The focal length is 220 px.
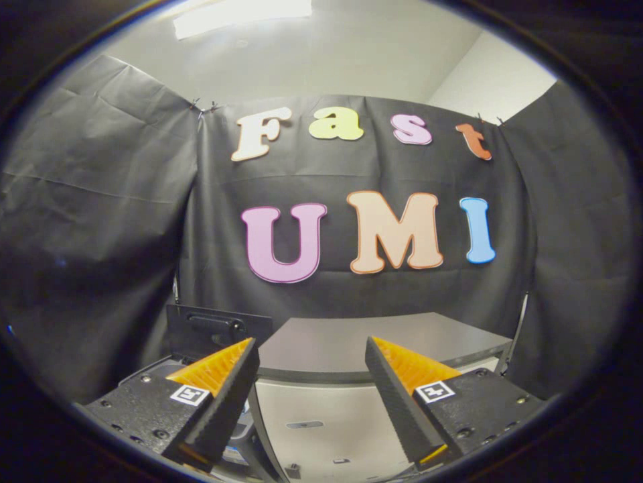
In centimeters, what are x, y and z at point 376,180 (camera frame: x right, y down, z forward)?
(19.6, -25.1, 73.6)

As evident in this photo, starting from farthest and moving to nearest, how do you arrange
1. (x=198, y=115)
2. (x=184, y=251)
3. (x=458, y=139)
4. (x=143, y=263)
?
1. (x=198, y=115)
2. (x=458, y=139)
3. (x=184, y=251)
4. (x=143, y=263)

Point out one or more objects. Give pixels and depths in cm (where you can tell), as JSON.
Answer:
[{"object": "black upright panel", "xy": [216, 328], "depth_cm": 48.2}, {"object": "thin pole", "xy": [518, 329]}]

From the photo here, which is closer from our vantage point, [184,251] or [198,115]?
[184,251]

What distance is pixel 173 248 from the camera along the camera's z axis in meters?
0.690

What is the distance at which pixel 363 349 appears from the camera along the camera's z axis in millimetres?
282

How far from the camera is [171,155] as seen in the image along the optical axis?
69.4 cm

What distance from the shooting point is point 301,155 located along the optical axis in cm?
78.6

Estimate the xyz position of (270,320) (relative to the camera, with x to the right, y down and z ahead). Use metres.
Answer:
(-0.127, 0.222, 0.500)

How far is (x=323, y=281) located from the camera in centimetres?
70.0

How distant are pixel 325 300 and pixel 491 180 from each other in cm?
92.5

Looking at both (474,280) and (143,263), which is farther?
(474,280)

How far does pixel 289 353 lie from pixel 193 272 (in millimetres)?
604

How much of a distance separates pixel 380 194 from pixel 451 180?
327mm

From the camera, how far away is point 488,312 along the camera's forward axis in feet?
2.032

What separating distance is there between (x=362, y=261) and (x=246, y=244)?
1.342 ft

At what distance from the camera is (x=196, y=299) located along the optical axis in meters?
0.679

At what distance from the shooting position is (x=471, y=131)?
2.622ft
